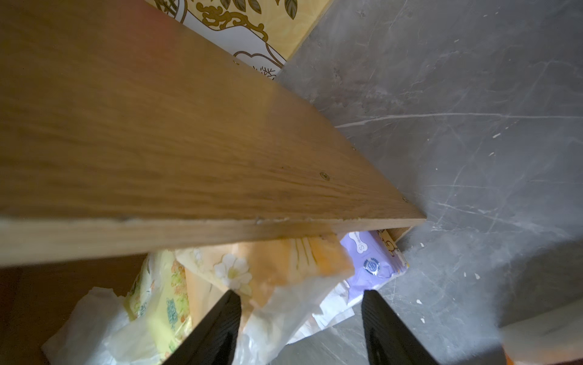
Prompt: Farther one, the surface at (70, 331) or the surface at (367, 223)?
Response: Out of the surface at (70, 331) and the surface at (367, 223), the one further from the camera is the surface at (70, 331).

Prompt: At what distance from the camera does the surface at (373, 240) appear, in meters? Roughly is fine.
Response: The z-distance from the camera to the surface at (373, 240) is 0.20 meters.

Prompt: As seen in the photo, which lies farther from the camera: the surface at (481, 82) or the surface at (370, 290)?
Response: Seen from the camera, of the surface at (481, 82) and the surface at (370, 290) the further one is the surface at (481, 82).

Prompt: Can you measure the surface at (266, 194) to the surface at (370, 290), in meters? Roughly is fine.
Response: The Euclidean distance from the surface at (266, 194) to the surface at (370, 290) measures 0.06 meters.

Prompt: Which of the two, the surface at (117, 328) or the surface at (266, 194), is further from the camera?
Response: Seen from the camera, of the surface at (117, 328) and the surface at (266, 194) the further one is the surface at (117, 328).

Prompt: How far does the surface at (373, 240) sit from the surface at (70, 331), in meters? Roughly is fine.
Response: The vector from the surface at (70, 331) to the surface at (373, 240) has a length of 0.33 meters.

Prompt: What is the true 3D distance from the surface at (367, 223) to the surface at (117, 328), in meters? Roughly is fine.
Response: From the surface at (367, 223) to the surface at (117, 328) it is 0.26 meters.

